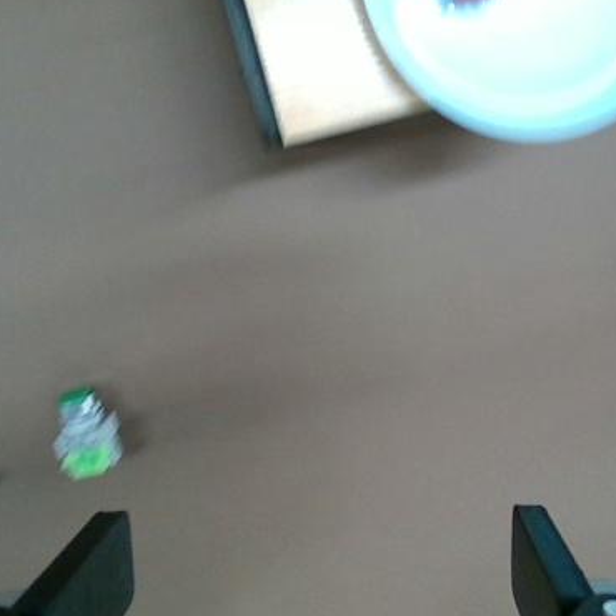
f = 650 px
* **Aim at the pale blue plate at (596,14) image vertical direction:** up
* **gripper advance to level with the pale blue plate:** 19.3 cm
* **lateral gap from the fingertips to the pale blue plate:** 13.2 cm to the right
